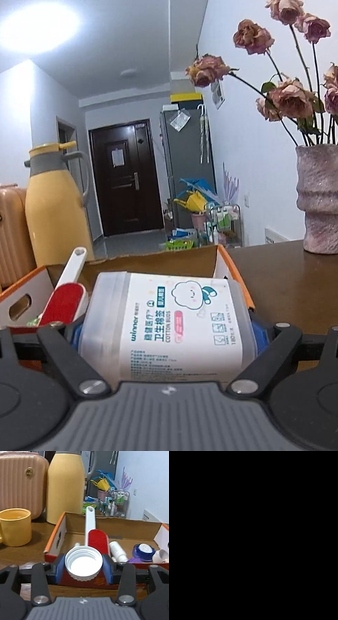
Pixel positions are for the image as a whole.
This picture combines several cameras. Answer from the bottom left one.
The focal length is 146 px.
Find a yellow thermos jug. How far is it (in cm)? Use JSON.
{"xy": [66, 483], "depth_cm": 47.0}
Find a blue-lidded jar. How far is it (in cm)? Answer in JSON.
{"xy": [143, 549], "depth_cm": 36.3}
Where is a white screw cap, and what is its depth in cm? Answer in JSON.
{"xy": [83, 563], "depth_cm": 14.8}
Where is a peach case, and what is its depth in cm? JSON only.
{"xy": [9, 485], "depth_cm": 44.9}
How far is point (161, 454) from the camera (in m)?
1.212
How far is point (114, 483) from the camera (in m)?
2.394
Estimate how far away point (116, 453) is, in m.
2.807
